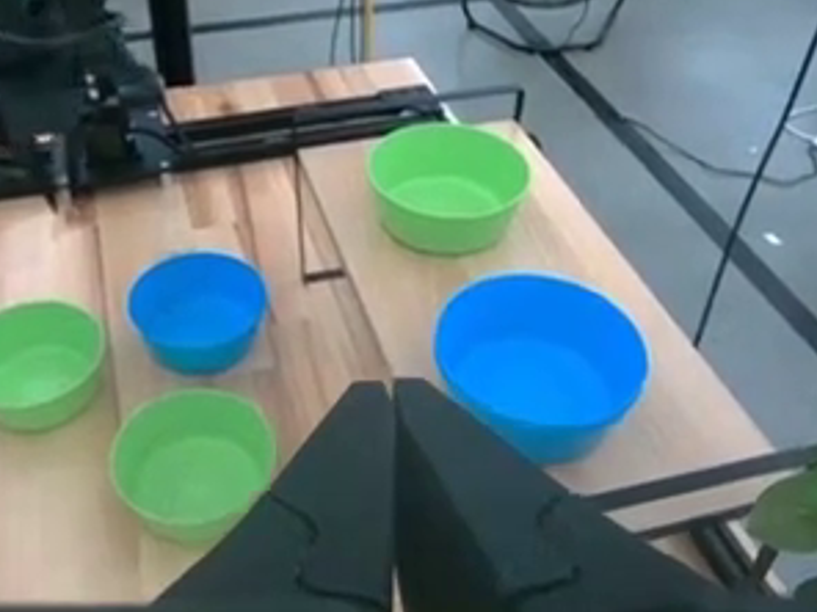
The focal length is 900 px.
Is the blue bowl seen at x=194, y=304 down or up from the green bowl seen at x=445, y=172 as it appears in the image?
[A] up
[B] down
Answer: [B] down
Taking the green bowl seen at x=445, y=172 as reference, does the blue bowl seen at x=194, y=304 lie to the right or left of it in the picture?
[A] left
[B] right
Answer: [A] left
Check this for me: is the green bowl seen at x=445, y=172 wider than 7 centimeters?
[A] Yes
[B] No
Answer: [A] Yes
